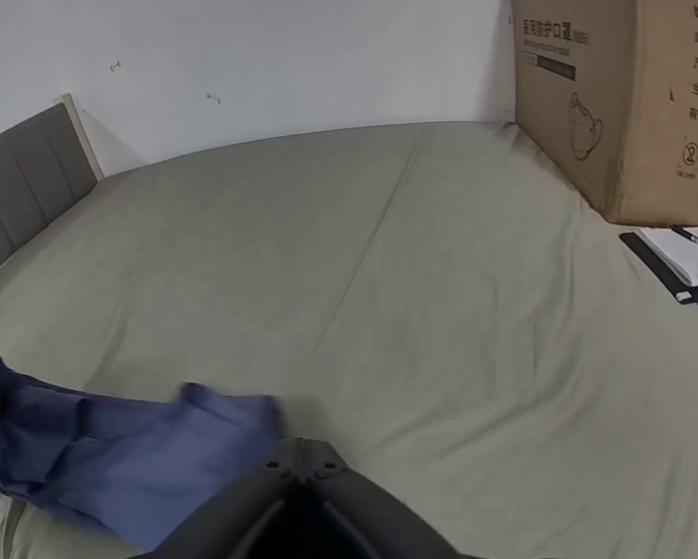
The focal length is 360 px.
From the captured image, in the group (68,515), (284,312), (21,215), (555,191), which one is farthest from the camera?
(21,215)

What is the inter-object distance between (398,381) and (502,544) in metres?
0.174

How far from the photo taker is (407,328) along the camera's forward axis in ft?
1.259

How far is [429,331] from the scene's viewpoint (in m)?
0.377

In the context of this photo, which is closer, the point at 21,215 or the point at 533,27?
the point at 533,27

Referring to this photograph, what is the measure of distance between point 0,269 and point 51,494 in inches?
35.29

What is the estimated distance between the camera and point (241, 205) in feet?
2.247

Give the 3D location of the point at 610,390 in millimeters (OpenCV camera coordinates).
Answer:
(261, 103, 288)

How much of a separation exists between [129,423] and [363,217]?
0.448 meters

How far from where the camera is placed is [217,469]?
0.799 feet

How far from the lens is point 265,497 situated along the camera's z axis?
73 millimetres

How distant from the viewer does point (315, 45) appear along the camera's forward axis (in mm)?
904

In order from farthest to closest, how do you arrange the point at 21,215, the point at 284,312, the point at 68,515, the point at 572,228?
the point at 21,215 → the point at 572,228 → the point at 284,312 → the point at 68,515

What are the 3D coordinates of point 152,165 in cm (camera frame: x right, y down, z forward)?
(-69.0, -41.7, 111.7)

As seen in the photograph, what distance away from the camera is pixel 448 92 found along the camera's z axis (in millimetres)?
959

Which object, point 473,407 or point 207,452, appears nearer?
point 207,452

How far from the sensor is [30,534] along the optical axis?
0.201 metres

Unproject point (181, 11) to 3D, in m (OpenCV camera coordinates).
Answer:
(-0.481, -0.838, 0.830)

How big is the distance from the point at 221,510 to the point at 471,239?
1.618 ft

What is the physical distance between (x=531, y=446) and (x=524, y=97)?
94.0 centimetres

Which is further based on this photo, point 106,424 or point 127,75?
point 127,75

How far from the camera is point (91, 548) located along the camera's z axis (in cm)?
20.5

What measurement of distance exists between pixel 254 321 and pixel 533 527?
35.7cm
